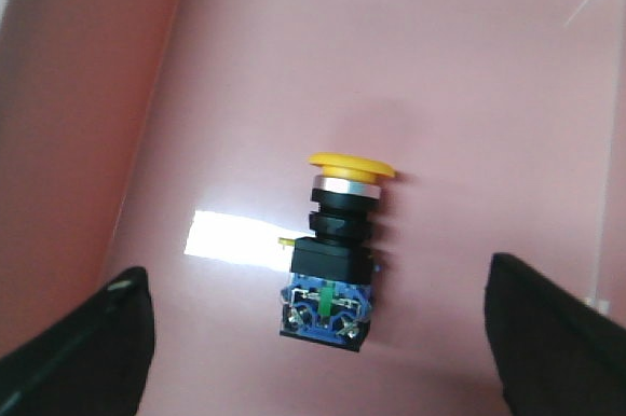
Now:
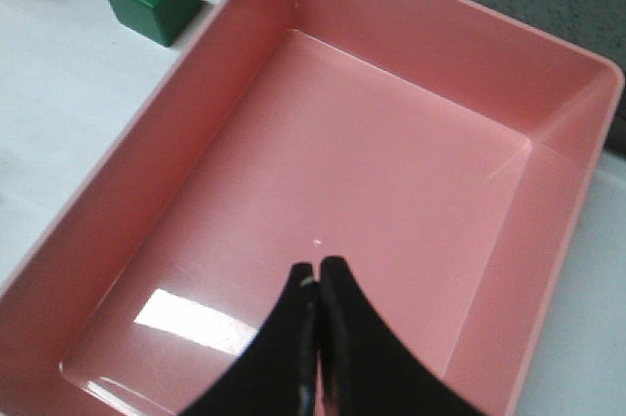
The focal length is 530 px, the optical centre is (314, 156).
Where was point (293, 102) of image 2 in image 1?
[248, 14]
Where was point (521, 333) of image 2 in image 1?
out of view
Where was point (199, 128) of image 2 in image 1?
[116, 100]
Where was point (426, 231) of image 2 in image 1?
[496, 140]
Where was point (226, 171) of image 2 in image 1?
[184, 145]
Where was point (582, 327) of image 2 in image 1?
out of view
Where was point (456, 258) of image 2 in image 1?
[552, 166]
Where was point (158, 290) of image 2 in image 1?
hidden
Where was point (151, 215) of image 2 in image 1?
[97, 241]
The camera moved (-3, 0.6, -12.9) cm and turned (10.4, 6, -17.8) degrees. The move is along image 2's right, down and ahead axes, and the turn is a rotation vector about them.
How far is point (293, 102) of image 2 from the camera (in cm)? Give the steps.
In image 1: (248, 14)
Lens distortion: small
Without the rotation = (248, 14) rotated by (-10.4, -6, 17.8) degrees = (226, 89)
Parallax in x = 226 − 293 = -67 px
Pixels from centre = 226 − 314 = -88 px
Depth = (focal length × move right − pixels from centre × move ahead) / parallax = (530 × (-3) − (-88) × (-12.9)) / (-67) = (-1590 − 1135.2) / (-67) = -2725.2 / (-67) = 40.7 cm
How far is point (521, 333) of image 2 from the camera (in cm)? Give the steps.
In image 1: out of view, so can't triangulate
Depth ≈ 27.7 cm
